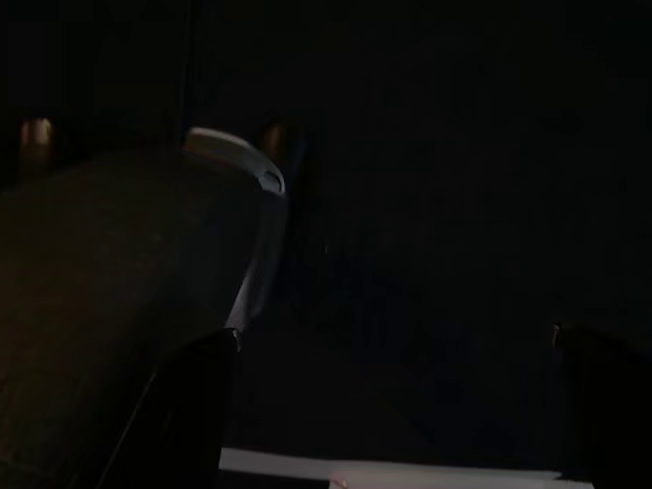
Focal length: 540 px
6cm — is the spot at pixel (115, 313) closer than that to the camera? no
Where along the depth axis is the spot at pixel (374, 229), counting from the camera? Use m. That's 0.662m.
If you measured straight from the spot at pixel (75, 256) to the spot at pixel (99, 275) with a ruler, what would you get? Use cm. Roughly 0.8cm in a straight line.
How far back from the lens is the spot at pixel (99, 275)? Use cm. Around 11.3cm.
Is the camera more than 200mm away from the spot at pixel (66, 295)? no
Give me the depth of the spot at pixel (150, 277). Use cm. 11.7cm from the camera.
